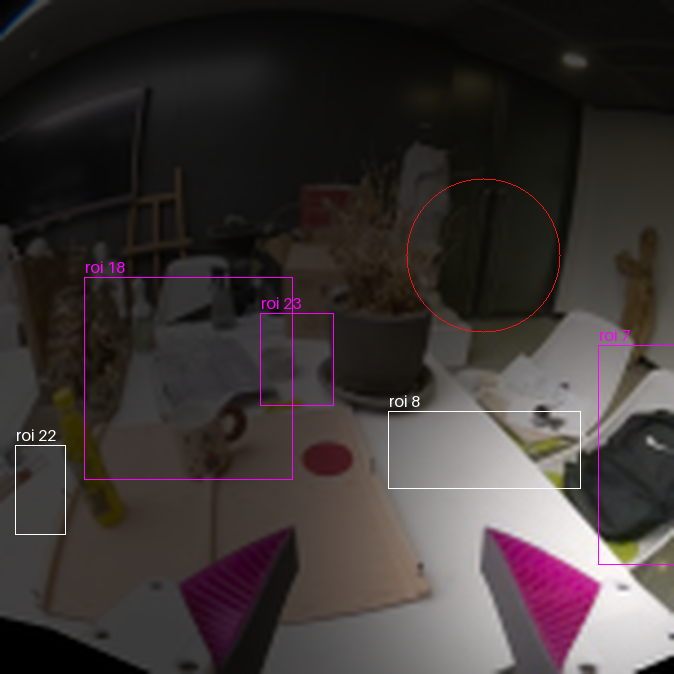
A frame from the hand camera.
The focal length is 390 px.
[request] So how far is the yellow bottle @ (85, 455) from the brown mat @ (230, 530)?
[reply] 0.243 meters.
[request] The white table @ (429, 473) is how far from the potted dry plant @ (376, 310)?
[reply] 0.350 meters.
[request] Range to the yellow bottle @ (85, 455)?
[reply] 0.435 meters.
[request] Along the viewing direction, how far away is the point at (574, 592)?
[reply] 0.079 meters.
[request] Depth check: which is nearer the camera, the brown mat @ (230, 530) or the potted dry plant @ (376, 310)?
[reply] The brown mat.
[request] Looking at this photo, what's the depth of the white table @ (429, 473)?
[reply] 0.621 meters.
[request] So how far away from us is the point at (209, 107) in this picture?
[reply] 2.204 meters.
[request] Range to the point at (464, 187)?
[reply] 3.114 meters.
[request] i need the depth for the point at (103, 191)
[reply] 2.143 meters.
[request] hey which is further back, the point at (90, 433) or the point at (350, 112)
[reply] The point at (350, 112).
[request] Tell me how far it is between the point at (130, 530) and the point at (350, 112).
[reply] 2.790 meters.
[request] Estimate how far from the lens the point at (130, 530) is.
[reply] 0.474 meters.
